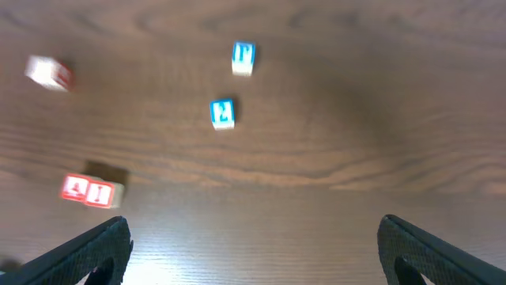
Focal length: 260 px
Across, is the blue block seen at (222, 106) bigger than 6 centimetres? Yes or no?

no

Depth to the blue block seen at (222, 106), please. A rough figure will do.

34 centimetres.

